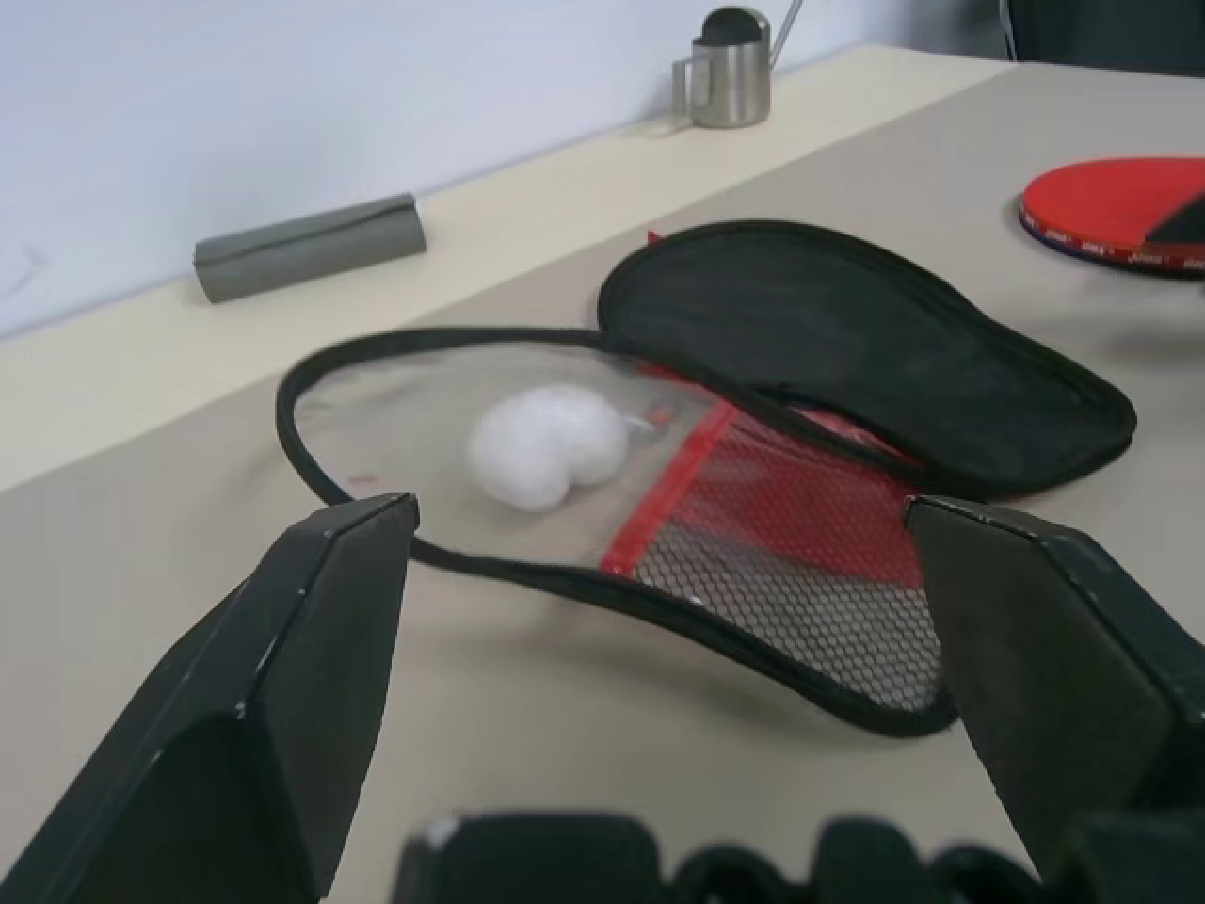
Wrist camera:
The white pom-pom seen at column 546, row 441 measures 45 mm across.
Tip to tip, the white pom-pom seen at column 546, row 441 measures about 69 mm.
The camera's distance to the white pom-pom seen at column 546, row 441 comes out to 306 mm.
